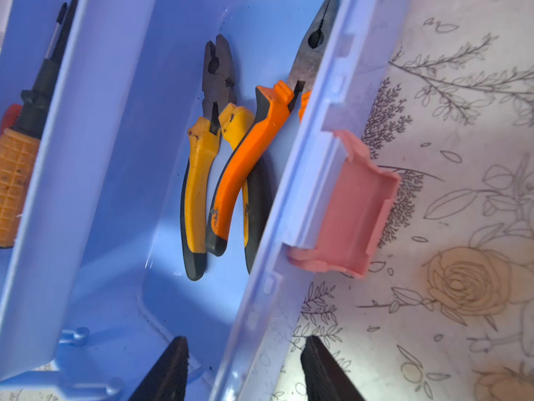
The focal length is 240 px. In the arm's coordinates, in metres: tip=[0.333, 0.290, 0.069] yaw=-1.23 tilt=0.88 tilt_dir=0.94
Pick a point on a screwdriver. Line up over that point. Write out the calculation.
Screwdriver: at (4, 180)
Going straight down, the gripper lands at: (243, 351)
Gap right in the image ≈ -0.135 m
Gap up in the image ≈ 0.079 m
Image right, in the arm's axes = (cos(yaw), sin(yaw)) = (cos(-1.23), sin(-1.23)) = (0.334, -0.942)
Image up, in the arm's axes = (-sin(yaw), cos(yaw)) = (0.942, 0.334)
Move = gap right × image right + gap up × image up = -0.135 × (0.334, -0.942) + 0.079 × (0.942, 0.334) = (0.029, 0.154) m
Target = tip + move = (0.333, 0.290) + (0.029, 0.154) = (0.362, 0.444) m
Length of the move = √(0.029² + 0.154²) = 0.157 m
Lined up before moving (within 0.02 m)? 0.157 ≥ 0.02, so no
